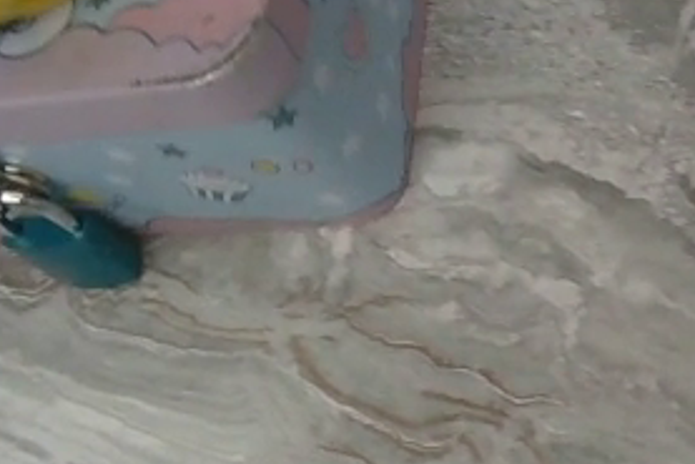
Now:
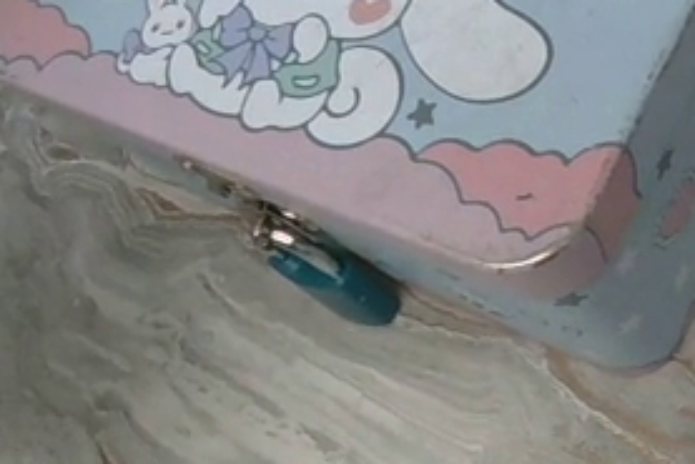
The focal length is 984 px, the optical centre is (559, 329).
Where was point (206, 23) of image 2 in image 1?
moved
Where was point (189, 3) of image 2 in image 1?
moved
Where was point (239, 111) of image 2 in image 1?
moved
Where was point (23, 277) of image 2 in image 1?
out of view
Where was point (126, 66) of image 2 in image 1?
moved
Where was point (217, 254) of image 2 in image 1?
out of view
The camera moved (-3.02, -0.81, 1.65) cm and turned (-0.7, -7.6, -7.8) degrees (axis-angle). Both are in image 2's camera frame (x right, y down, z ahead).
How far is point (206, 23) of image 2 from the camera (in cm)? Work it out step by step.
In image 1: it moved, so can't triangulate
Depth: about 20.0 cm
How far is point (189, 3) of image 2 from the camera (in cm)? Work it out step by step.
In image 1: it moved, so can't triangulate
Depth: about 20.4 cm
